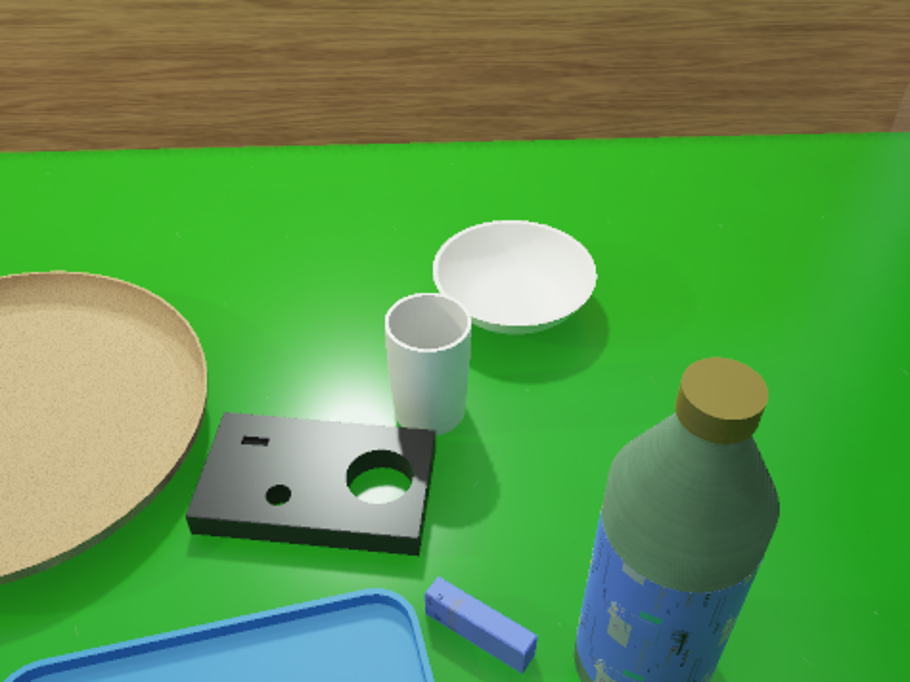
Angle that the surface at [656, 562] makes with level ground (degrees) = 89
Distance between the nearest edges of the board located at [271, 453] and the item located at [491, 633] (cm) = 3
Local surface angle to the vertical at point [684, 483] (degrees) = 28
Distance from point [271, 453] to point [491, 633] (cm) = 17
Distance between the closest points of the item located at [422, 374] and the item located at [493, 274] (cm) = 3
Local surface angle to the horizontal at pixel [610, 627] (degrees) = 90
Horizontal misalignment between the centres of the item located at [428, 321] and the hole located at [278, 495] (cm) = 11
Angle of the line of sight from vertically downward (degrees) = 46
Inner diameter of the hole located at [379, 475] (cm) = 4
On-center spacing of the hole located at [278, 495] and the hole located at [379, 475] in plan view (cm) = 6
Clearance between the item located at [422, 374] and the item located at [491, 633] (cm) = 11
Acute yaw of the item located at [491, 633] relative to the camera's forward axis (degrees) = 56
